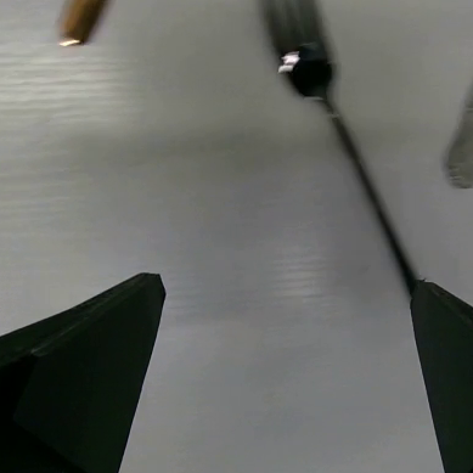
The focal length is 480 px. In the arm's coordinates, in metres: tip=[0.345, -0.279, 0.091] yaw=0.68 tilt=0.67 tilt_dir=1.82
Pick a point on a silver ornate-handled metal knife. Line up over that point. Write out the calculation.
Silver ornate-handled metal knife: at (471, 151)
Spot straight below the gripper: (238, 228)
Gap right in the image ~ 0.117 m
Gap up in the image ~ 0.032 m
Image right, in the arm's axes = (cos(yaw), sin(yaw)) = (cos(0.68), sin(0.68)) = (0.778, 0.629)
Image up, in the arm's axes = (-sin(yaw), cos(yaw)) = (-0.629, 0.778)
Move = gap right * image right + gap up * image up = 0.117 * (0.778, 0.629) + 0.032 * (-0.629, 0.778) = (0.071, 0.098) m
New position = tip + move = (0.345, -0.279) + (0.071, 0.098) = (0.416, -0.181) m
Distance to move = sqrt(0.071**2 + 0.098**2) = 0.121 m
Lined up before the move (within 0.02 m)? 0.121 >= 0.02, so no
